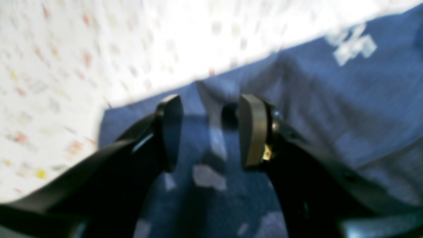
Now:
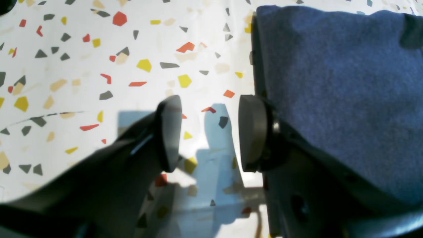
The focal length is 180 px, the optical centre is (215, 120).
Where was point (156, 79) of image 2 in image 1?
hidden
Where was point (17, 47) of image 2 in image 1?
out of view
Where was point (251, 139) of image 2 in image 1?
on the gripper
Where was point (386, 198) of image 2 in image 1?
on the gripper
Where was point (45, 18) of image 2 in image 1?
out of view
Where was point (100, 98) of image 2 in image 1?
hidden
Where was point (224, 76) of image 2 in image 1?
hidden
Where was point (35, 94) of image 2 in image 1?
out of view
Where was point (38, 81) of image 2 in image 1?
out of view
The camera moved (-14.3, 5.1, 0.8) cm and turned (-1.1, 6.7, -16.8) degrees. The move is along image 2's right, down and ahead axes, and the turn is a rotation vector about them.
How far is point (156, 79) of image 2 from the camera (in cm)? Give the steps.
In image 1: hidden, so can't triangulate
Estimated depth ≈ 15.0 cm
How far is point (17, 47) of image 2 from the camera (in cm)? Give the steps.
In image 1: out of view, so can't triangulate
Estimated depth ≈ 14.3 cm
